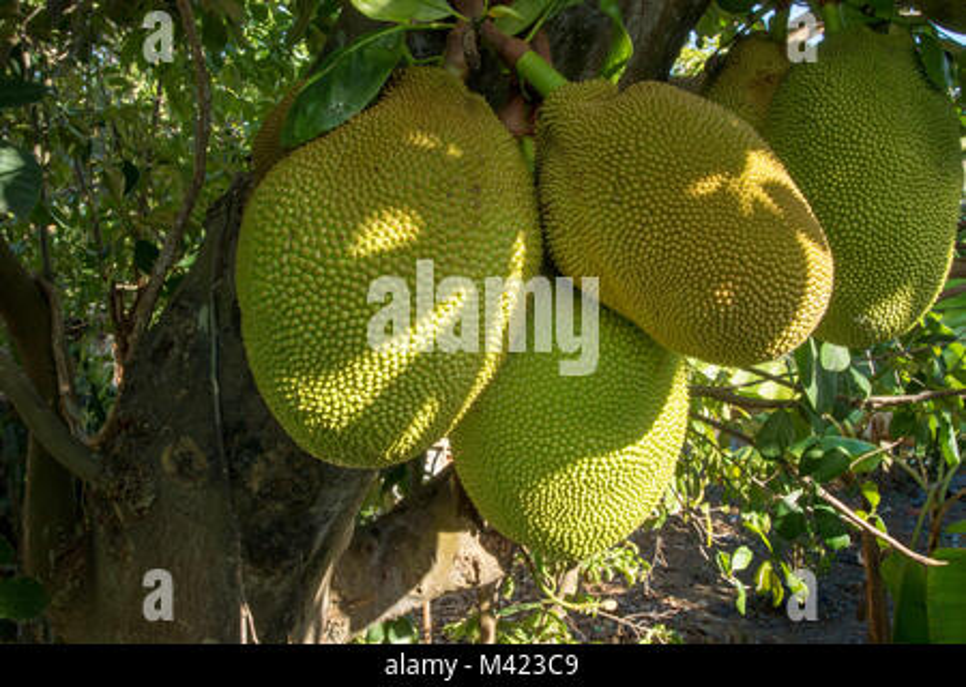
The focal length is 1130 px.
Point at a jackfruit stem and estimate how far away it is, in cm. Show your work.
Pixel: (522, 61)
Edges: (481, 24), (559, 86)
Apparent size = sqrt((559 - 481)**2 + (86 - 24)**2) = 100 px
Real size ~ 9.3 cm
Depth = focal length * real size / apparent size = 1130 * 9.3 / 100 = 105.1 cm
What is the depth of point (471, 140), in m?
1.018
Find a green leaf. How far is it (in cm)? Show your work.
Pixel: (342, 86)
Edges: (282, 142), (400, 31)
Apparent size = sqrt((400 - 282)**2 + (142 - 31)**2) = 162 px
Real size ~ 14.5 cm
Depth = focal length * real size / apparent size = 1130 * 14.5 / 162 = 101.1 cm
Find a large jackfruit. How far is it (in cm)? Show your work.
Pixel: (374, 254)
Edges: (318, 456), (451, 78)
Apparent size = sqrt((451 - 318)**2 + (456 - 78)**2) = 401 px
Real size ~ 34.5 cm
Depth = focal length * real size / apparent size = 1130 * 34.5 / 401 = 97.2 cm
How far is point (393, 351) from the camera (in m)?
0.961
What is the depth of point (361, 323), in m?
0.952
